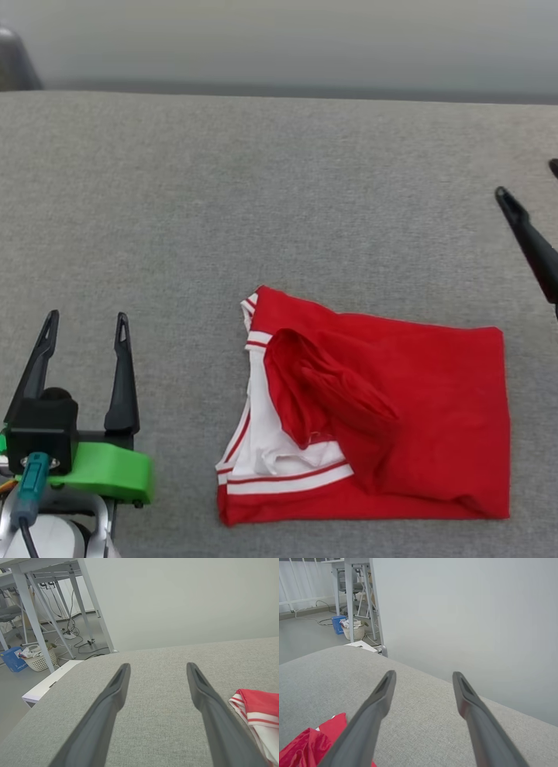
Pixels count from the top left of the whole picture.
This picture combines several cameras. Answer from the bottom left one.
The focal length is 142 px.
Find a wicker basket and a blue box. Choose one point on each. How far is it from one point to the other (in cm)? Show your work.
Wicker basket: pixel (39, 658), depth ≈ 117.3 cm
Blue box: pixel (13, 660), depth ≈ 126.8 cm
Gap across the image ≈ 34.1 cm
Depth gap = 126.8 - 117.3 = 9.5 cm
Distance = sqrt(gap across the image^2 + depth gap^2) = sqrt(34.1^2 + 9.5^2) = 35.4 cm
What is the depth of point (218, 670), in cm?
29.3
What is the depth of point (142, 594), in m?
0.581
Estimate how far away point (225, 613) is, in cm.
57.3
